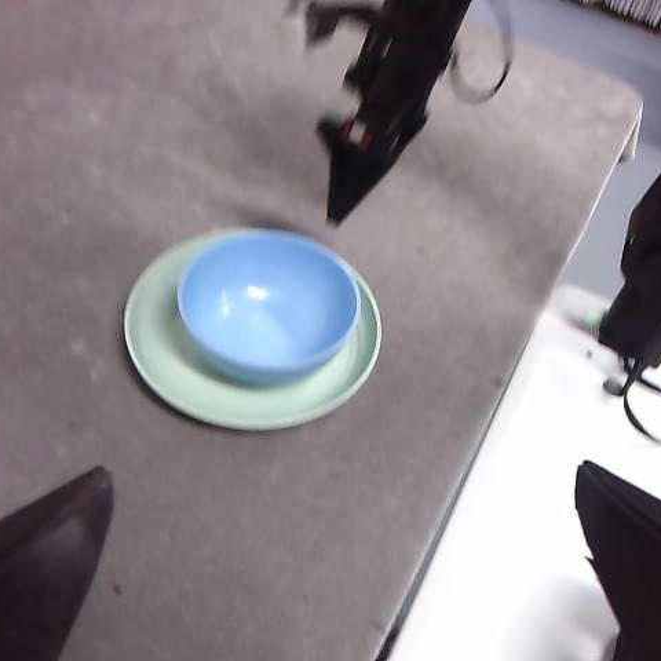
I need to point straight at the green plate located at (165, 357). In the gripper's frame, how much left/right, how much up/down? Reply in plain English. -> To center the green plate located at (165, 357) on the tool axis, the gripper moves 139 millimetres to the left and 115 millimetres down.
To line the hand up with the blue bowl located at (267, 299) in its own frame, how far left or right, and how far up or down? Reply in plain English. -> Aligning the claw with the blue bowl located at (267, 299) in the gripper frame takes 68 millimetres to the left and 90 millimetres down.
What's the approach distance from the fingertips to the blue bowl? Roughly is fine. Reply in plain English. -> The axial distance from the jaws to the blue bowl is 405 millimetres.
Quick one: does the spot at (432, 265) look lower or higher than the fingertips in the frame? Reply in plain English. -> In the frame, the spot at (432, 265) appears higher than the fingertips.
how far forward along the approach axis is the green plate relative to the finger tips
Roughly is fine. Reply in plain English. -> The forward distance from the fingertips along the tool axis to the green plate is 336 millimetres.
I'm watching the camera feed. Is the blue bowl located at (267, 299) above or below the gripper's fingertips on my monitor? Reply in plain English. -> The blue bowl located at (267, 299) appears above the gripper's fingertips in the 2D image.
